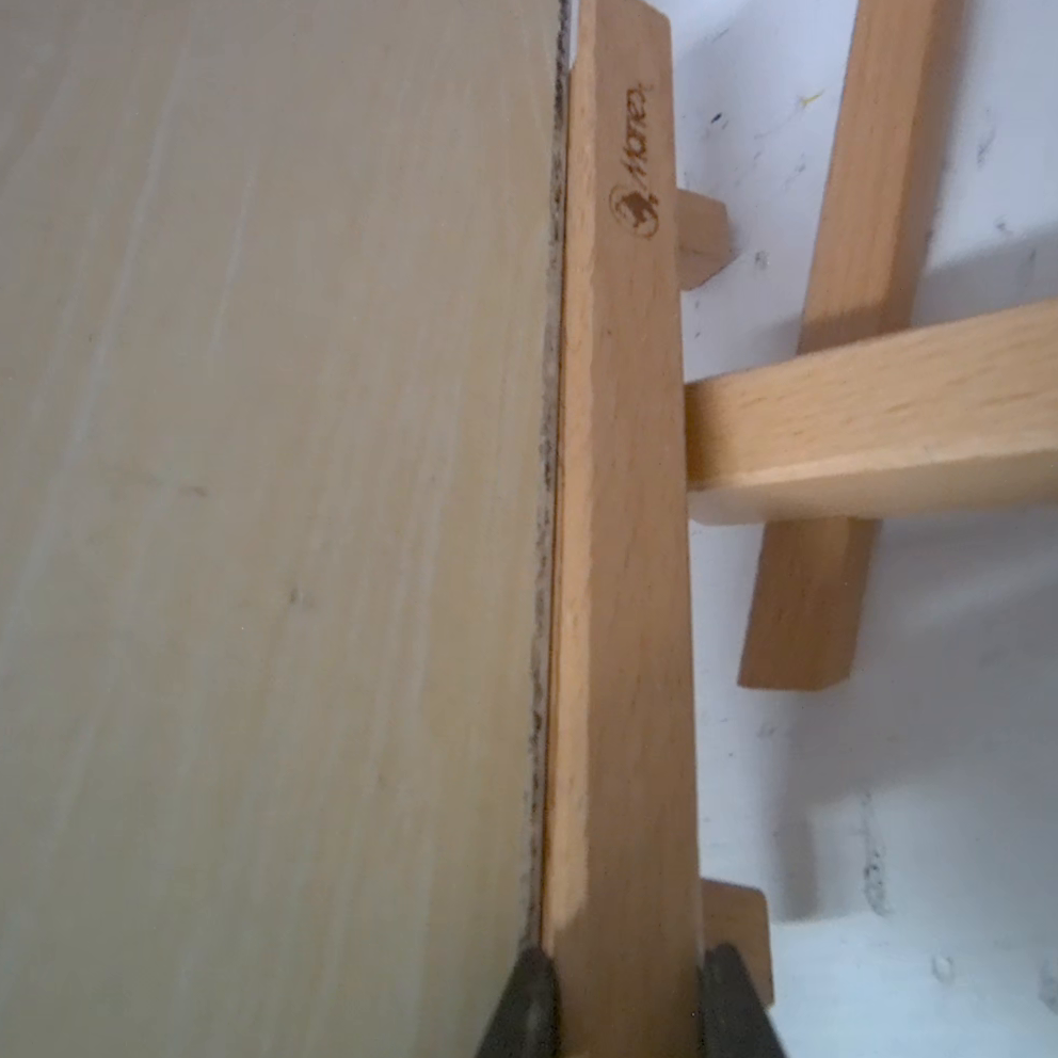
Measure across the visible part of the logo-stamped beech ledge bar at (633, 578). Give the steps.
True size ≈ 2.0 cm
Edge pixels: (554, 577), (689, 579)
Size in pixels = √((689 - 554)² + (579 - 577)²) = 135 px
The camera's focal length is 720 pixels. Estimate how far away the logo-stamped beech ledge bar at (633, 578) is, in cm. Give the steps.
Distance = focal length · true size / size in pixels = 720 · 2.0 / 135 = 10.7 cm
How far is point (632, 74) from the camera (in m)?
0.13
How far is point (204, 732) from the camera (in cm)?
8.7
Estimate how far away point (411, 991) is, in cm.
9.0
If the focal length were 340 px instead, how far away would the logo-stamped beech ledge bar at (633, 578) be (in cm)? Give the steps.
Distance = focal length · true size / size in pixels = 340 · 2.0 / 135 = 5.0 cm
